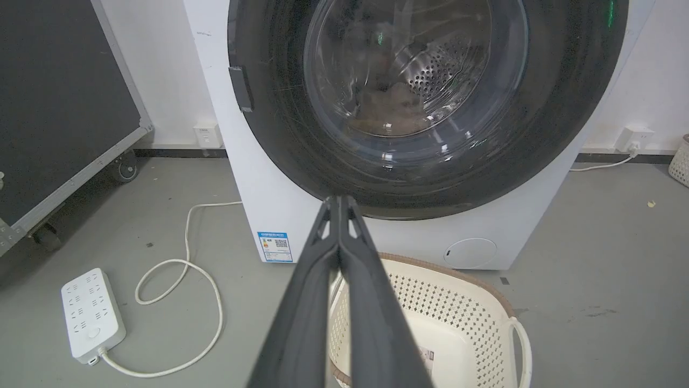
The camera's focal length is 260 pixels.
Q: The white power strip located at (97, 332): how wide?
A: 11.4 centimetres
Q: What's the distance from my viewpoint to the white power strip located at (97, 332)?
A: 54.1 centimetres
